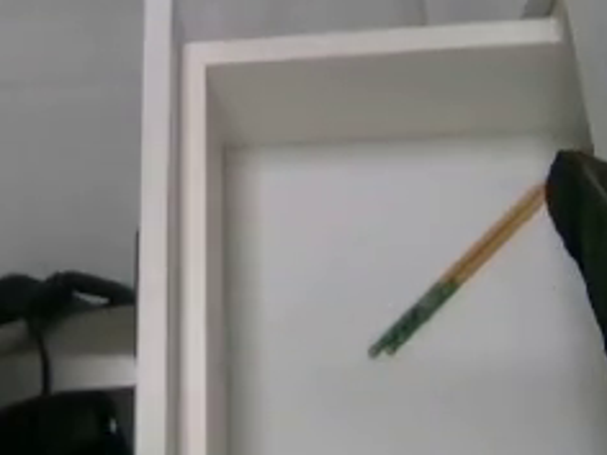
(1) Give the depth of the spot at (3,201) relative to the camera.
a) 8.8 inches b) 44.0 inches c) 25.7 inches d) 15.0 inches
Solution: b
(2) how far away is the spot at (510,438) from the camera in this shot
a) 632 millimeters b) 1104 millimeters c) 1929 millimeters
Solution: a
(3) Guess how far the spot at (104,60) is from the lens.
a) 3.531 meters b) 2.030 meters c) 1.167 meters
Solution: c
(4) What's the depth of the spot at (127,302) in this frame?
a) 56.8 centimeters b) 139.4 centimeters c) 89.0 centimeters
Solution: c
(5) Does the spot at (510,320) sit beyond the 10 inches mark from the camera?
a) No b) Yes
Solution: b
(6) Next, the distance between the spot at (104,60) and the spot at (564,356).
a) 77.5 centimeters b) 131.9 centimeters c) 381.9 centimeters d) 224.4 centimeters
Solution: a
